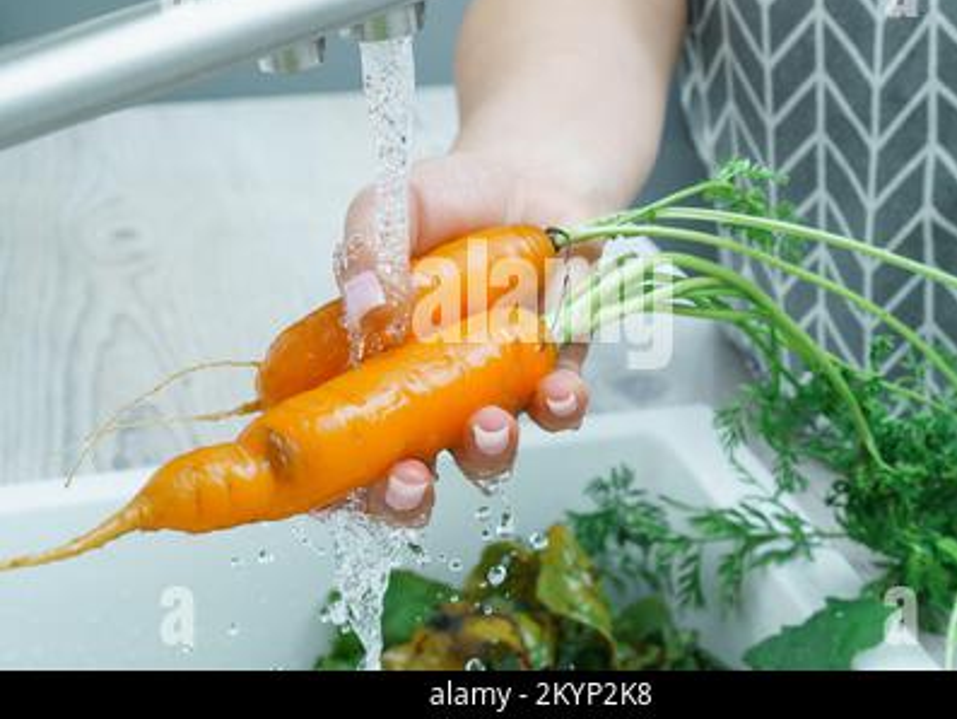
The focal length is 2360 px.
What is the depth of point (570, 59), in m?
1.027
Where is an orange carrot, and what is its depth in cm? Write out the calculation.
Location: (329, 331)
Edges: (68, 476), (550, 240)
Apparent size = √((550 - 68)² + (476 - 240)²) = 537 px
True size ≈ 18.0 cm
Distance from the camera = focal length · true size / apparent size = 2360 · 18.0 / 537 = 79.1 cm
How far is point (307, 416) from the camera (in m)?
0.740
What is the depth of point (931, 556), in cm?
85.7
